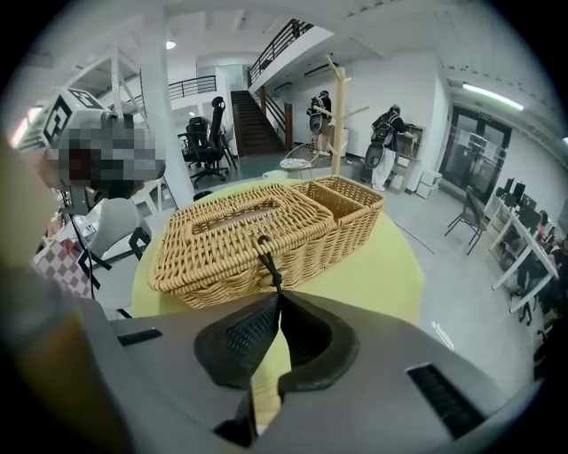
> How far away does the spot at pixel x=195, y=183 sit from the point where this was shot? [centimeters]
about 160.5 centimeters
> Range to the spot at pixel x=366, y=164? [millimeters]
about 2081 millimeters
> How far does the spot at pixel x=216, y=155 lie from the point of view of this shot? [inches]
about 62.7 inches
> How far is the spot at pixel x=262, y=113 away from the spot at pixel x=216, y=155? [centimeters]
about 361.7 centimeters
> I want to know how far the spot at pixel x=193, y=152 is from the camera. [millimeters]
about 1382 millimeters
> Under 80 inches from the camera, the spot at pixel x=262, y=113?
no
